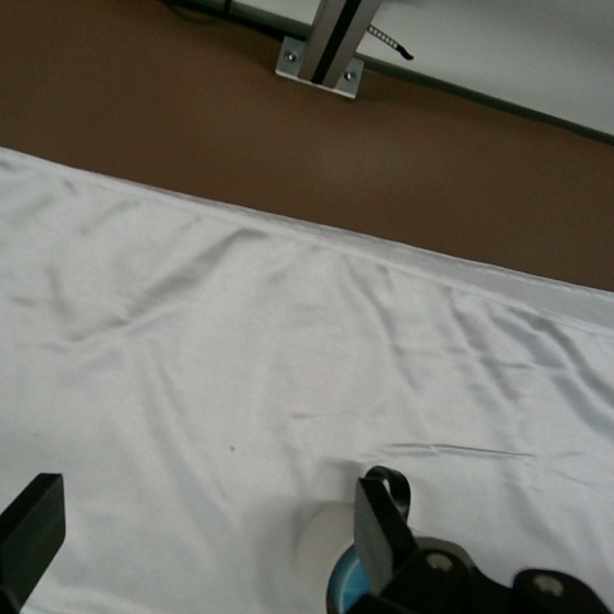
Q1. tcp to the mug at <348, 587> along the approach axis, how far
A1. About 13.7 cm.

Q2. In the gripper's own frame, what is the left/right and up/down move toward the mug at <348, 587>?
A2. Right 7.8 cm, down 12.4 cm.

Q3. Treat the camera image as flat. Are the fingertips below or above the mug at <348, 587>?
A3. Above.

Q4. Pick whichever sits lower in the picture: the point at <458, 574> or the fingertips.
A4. The point at <458, 574>.

